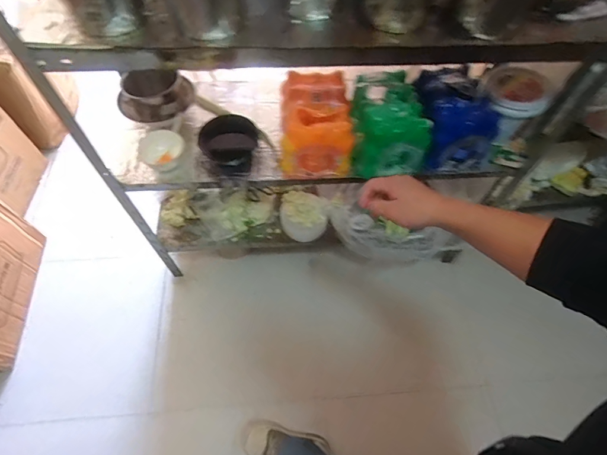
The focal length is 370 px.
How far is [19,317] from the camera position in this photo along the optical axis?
1.347 m

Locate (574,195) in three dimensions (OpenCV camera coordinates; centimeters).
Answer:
(104.0, -12.4, 140.8)

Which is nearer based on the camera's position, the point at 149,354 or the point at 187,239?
the point at 187,239

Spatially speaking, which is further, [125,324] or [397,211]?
[125,324]

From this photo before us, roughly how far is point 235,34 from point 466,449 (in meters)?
1.287

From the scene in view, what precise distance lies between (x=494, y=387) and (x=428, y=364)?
0.712 feet

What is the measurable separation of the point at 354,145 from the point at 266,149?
0.834ft

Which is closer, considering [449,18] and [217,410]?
[449,18]

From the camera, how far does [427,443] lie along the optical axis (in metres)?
1.174

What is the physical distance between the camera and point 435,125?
0.889 metres

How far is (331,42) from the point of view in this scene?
71.0 centimetres

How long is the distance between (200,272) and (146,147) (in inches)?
27.41

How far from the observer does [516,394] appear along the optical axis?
118.0 cm

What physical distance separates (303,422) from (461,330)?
656mm

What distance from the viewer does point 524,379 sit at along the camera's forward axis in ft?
3.867

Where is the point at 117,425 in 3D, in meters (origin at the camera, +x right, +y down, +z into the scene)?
(-0.615, 0.655, 1.216)

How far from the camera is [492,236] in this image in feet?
1.539

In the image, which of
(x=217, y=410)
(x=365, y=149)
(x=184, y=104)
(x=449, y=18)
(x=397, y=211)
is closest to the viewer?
(x=397, y=211)

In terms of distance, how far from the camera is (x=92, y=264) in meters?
1.516

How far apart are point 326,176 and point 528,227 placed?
58.9cm

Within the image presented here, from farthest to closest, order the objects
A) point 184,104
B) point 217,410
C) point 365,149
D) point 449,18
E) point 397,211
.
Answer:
1. point 217,410
2. point 184,104
3. point 365,149
4. point 449,18
5. point 397,211

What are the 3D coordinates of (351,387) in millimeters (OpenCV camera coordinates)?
(176, 589, 1354)

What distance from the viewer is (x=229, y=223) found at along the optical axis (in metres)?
1.279
